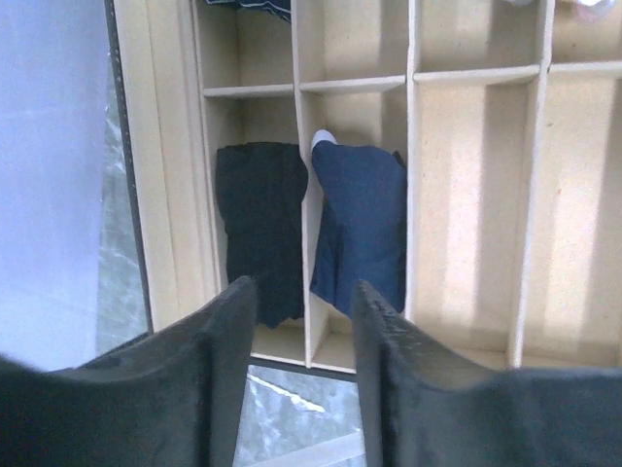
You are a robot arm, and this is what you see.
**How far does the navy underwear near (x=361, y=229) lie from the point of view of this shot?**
That's 22.2 centimeters.

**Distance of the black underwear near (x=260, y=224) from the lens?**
It's about 23.9 centimeters away.

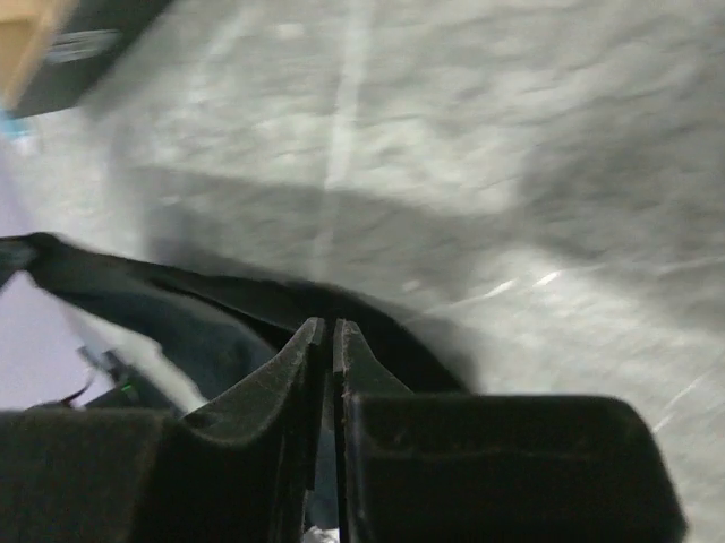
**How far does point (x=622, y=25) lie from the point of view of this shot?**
That's 11.3 centimeters.

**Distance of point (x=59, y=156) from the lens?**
It's about 46.0 centimeters away.

